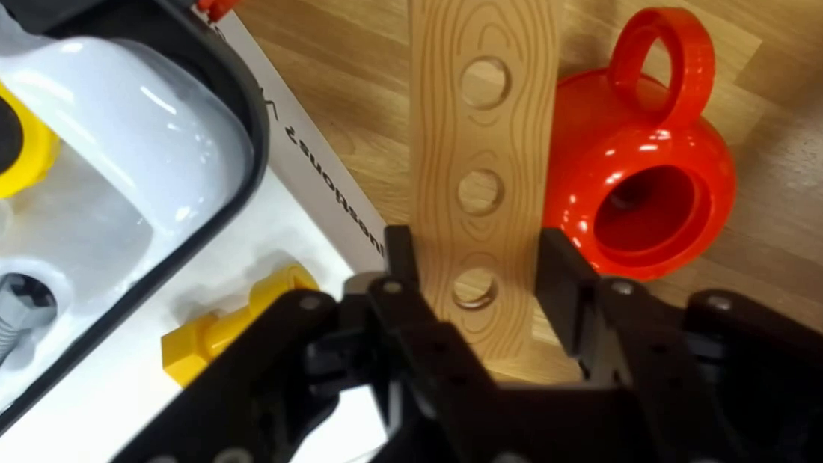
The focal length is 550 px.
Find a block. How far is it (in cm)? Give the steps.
Location: (485, 126)
Edges: (411, 176), (545, 176)
Size in pixels = 545 - 411 = 134 px
Real size ≈ 3.9 cm
Distance = focal length · real size / size in pixels = 550 · 3.9 / 134 = 16.0 cm
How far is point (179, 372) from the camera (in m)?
0.23
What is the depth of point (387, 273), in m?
0.14
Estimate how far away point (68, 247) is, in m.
0.19
